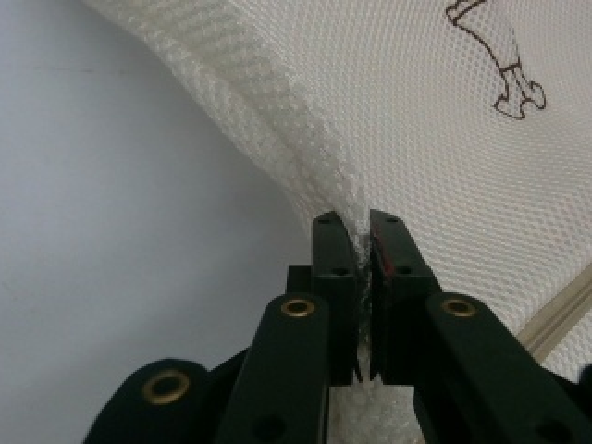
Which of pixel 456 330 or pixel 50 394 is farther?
pixel 50 394

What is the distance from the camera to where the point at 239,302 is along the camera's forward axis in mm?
144

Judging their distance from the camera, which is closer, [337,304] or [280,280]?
[337,304]

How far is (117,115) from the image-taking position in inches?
6.63

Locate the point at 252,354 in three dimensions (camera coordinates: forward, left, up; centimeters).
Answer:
(6.2, 0.7, -2.0)

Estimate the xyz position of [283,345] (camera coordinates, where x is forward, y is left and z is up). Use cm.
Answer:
(6.4, 0.2, -2.0)

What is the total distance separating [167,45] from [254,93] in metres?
0.04

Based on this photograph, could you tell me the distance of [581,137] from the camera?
8.72 inches

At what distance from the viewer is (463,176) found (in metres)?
0.19

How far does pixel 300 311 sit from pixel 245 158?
0.354 feet

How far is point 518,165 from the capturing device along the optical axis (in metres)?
0.20

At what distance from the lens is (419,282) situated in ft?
0.26

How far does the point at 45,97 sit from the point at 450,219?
0.18 meters

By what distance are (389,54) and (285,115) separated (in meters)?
0.10

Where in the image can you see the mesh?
[359, 230]

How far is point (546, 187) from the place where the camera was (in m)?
0.20

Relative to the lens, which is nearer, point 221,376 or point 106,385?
point 221,376

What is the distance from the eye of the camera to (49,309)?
0.13 metres
